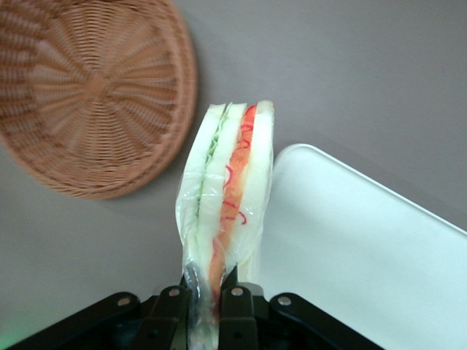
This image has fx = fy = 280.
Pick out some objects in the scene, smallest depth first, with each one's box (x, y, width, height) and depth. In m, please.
1. white tray: [260, 144, 207, 206]; 0.378 m
2. brown wicker basket: [0, 0, 197, 199]; 0.384 m

